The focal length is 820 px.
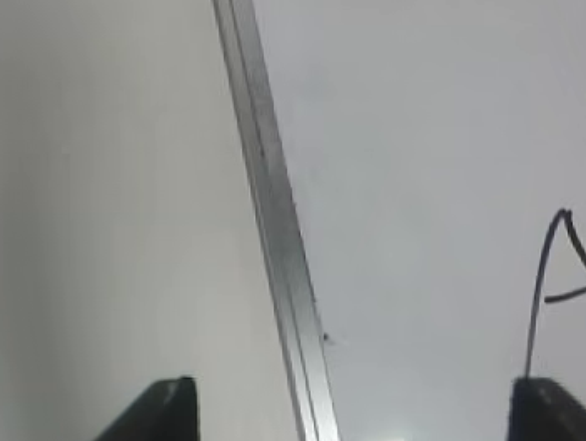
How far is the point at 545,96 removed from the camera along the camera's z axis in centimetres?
42.3

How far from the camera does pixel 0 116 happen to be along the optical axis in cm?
40.9

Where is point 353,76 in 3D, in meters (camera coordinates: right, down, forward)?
(0.031, -0.074, 0.418)

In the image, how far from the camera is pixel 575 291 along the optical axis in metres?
0.412

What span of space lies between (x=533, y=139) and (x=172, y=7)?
196mm

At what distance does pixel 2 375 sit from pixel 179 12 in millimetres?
196

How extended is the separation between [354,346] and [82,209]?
0.149 metres

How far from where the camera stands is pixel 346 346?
40.2 cm

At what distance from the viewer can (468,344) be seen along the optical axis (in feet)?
1.331

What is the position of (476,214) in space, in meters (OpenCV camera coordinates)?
(0.093, -0.003, 0.413)

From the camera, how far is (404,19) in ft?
1.388

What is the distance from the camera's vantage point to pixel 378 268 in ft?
1.337

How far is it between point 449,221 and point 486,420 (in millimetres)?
100

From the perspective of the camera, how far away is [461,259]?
41.0 centimetres

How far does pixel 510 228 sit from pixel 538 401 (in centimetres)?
32.0

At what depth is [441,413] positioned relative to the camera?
40.1 cm

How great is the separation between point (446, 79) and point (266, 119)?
0.095 metres

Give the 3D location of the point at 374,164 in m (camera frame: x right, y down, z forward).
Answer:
(0.041, -0.028, 0.414)
